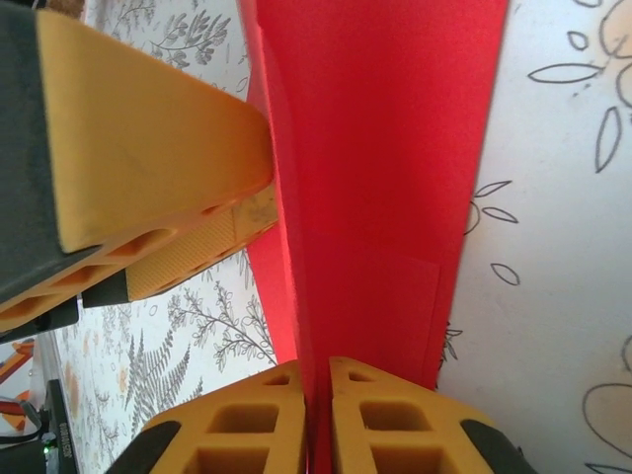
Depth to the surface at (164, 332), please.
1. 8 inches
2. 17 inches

1

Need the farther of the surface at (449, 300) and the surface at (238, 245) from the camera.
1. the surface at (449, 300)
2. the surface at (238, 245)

2

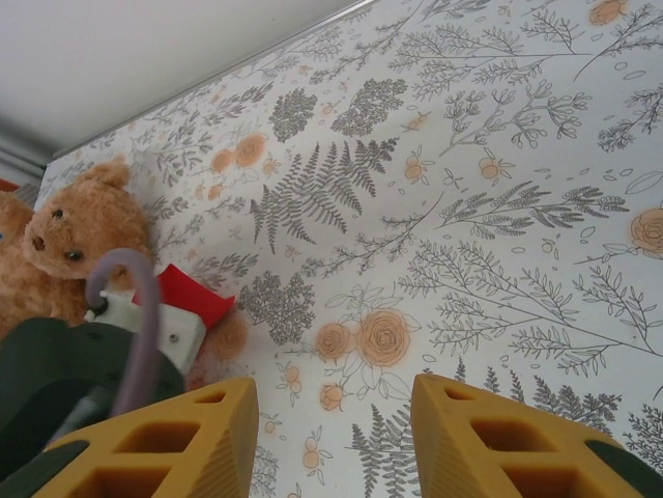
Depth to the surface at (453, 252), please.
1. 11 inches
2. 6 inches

1

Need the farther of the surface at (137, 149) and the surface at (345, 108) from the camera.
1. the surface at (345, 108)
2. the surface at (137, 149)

2

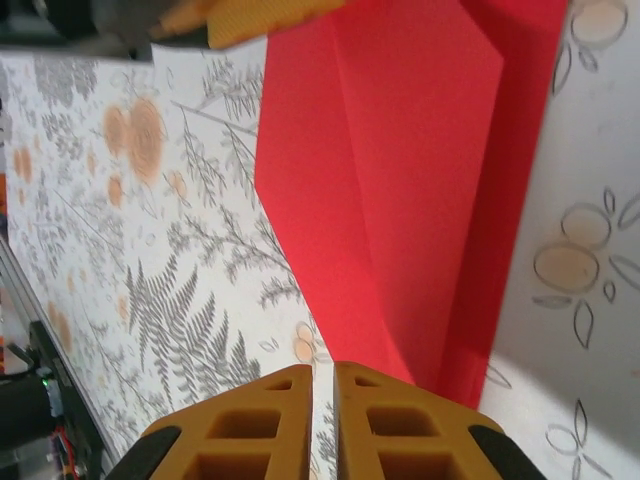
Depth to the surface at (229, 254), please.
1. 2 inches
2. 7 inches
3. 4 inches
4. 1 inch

2

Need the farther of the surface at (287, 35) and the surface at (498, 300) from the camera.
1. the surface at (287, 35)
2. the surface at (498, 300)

1

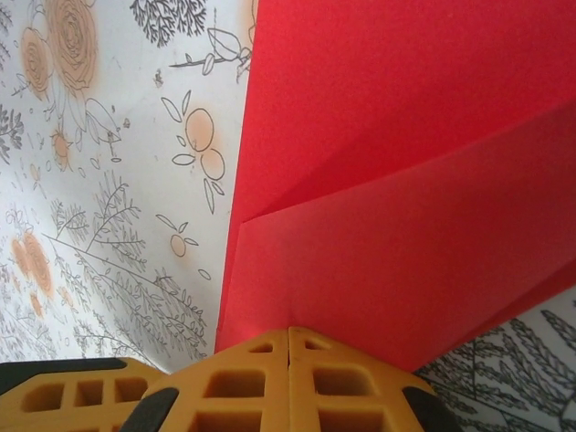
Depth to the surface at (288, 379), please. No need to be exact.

3 inches.

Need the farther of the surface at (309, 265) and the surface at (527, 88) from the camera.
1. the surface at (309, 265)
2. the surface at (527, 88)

1

